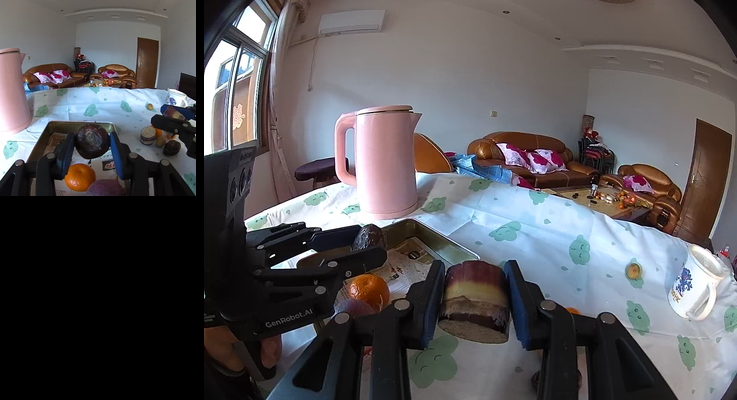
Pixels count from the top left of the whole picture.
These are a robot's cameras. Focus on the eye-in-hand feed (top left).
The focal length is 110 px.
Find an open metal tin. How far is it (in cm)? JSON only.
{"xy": [52, 128], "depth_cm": 24.5}
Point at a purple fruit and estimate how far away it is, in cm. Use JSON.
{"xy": [106, 194], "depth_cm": 9.3}
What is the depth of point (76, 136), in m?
0.116
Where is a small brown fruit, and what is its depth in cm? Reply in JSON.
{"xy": [160, 141], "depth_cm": 21.6}
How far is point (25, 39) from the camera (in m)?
2.013
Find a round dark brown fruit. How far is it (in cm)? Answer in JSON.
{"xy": [91, 137], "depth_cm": 11.1}
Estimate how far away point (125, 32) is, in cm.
345.9
